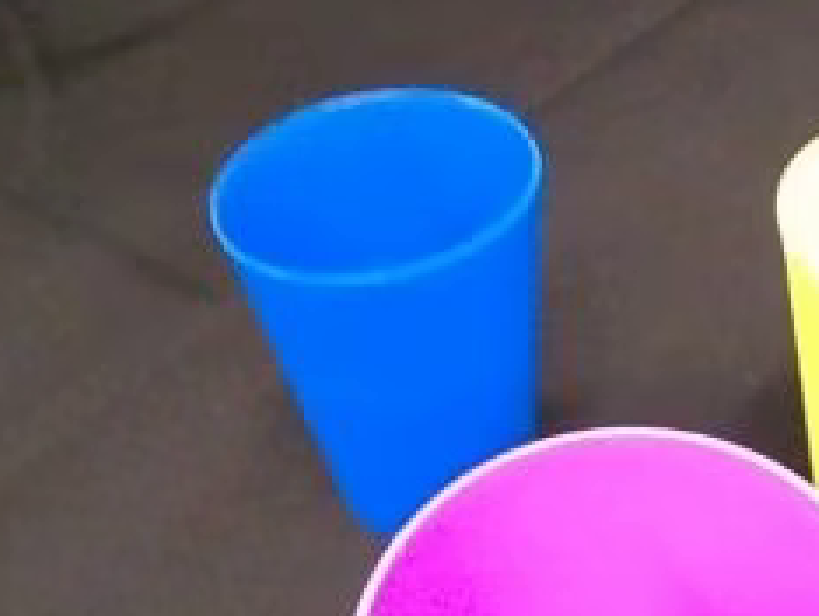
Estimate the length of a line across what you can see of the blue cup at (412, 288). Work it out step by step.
True span ≈ 5.6 cm
Edge pixels: (276, 353), (542, 226)
Span in the image = √((542 − 276)² + (353 − 226)²) = 295 px
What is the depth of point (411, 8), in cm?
49.5
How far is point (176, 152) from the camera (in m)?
0.435
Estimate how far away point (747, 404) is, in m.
0.325
